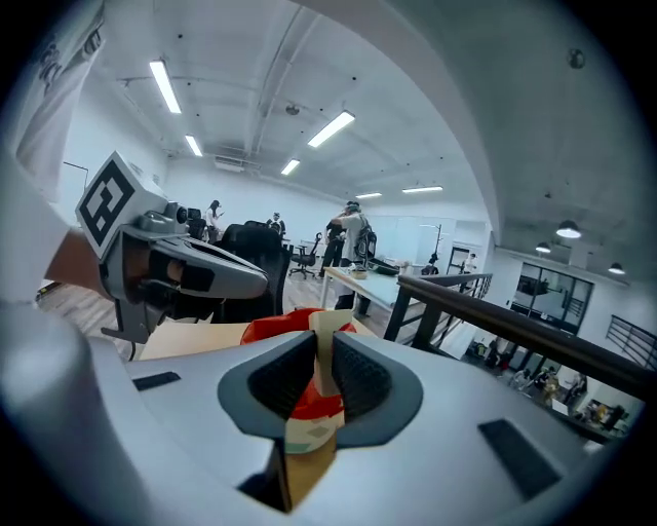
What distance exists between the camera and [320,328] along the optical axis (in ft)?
0.360

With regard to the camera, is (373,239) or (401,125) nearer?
(373,239)

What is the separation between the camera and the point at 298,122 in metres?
2.881

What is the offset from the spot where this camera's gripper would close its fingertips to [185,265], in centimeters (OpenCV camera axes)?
(-9.5, -4.7, -1.6)

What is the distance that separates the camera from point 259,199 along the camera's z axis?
4886mm

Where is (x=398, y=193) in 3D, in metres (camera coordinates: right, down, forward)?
(2.695, -2.323, 5.103)

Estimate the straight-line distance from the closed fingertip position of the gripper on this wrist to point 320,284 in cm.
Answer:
342.9

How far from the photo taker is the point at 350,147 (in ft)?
11.757

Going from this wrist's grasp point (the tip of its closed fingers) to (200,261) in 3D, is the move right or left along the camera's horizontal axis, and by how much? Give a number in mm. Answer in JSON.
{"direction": "left", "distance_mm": 85}

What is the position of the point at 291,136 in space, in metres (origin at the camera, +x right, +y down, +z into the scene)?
(-0.892, -3.207, 3.441)

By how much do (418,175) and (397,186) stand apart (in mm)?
888

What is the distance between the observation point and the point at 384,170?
171.69 inches

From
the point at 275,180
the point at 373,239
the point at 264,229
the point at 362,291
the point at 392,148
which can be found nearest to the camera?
the point at 264,229

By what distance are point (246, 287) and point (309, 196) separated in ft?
19.501

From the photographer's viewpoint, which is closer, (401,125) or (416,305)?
(416,305)

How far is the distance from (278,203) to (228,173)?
2039 millimetres

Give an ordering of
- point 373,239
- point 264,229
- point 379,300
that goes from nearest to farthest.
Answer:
point 264,229
point 379,300
point 373,239

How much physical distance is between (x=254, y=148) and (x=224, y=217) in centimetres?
237.5

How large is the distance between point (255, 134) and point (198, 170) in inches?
94.75

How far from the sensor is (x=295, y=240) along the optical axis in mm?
5527

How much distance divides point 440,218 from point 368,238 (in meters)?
3.861

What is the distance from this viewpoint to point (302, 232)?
5.608 m

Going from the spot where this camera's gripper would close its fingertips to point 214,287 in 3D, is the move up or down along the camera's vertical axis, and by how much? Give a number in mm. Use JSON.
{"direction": "up", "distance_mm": 29}

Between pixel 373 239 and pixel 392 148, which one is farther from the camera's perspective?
pixel 392 148

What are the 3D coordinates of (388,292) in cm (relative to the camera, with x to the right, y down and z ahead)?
(52.8, 28.9, 121.5)

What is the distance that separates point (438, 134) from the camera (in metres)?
2.216

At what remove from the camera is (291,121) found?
2.845 meters
